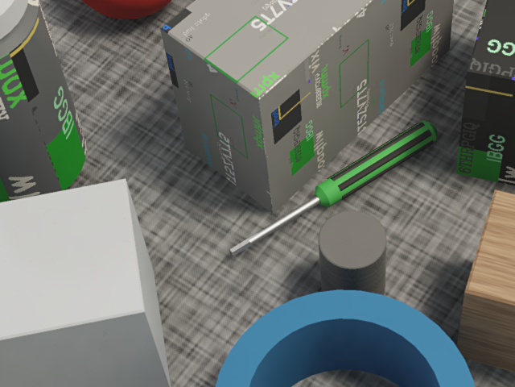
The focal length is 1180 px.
The screwdriver at (356, 176) from the cylinder at (352, 253), distance?
Options: 0.068 m | 0.116 m
Answer:
0.068 m
From where the camera is, is the screwdriver at (356, 176) the more distant one compared to pixel (397, 324)?
Options: Yes | No
Answer:
Yes
How far is the cylinder at (352, 253) from me, looking through this camera?
Options: 1.058 m | 0.111 m | 0.235 m | 0.499 m
Answer:
0.499 m
I'd like the distance from the camera to pixel (409, 331).
Options: 0.918 m | 0.471 m
Answer:
0.471 m
